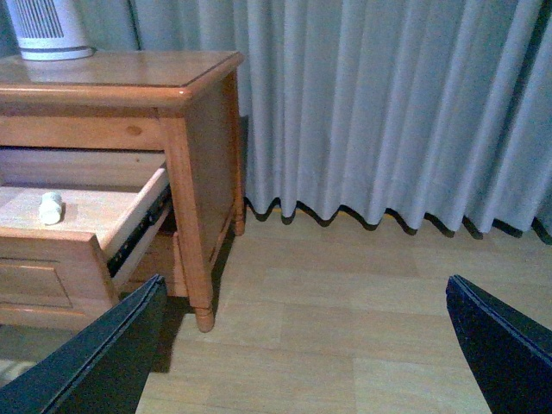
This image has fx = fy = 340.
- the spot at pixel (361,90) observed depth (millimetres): 894
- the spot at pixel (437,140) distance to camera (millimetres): 908
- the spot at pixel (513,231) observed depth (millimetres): 1063
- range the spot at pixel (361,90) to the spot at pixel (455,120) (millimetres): 273
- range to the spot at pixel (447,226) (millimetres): 1042
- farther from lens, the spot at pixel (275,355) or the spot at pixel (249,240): spot at pixel (249,240)
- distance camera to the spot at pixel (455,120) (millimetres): 922
